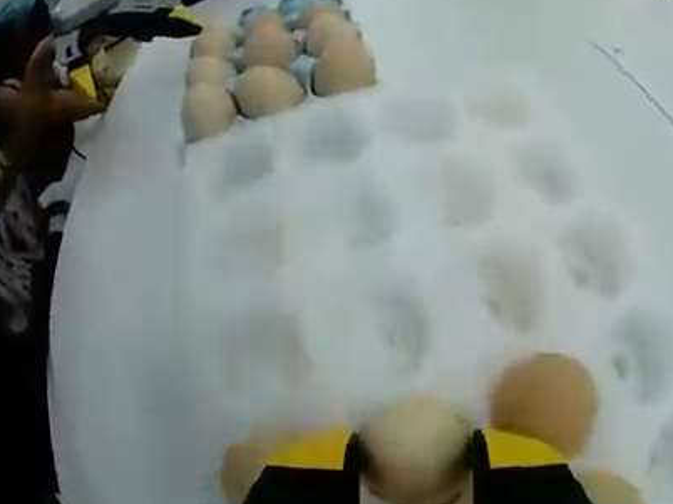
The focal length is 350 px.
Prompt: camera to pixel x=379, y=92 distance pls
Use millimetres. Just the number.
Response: 209

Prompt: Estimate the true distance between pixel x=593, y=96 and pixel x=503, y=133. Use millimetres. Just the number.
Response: 134

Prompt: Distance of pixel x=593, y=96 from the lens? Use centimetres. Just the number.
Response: 22.0

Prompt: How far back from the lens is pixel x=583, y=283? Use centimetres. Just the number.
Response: 13.8

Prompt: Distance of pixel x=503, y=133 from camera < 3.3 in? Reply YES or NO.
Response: NO

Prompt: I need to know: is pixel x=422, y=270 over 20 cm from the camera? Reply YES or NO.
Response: NO

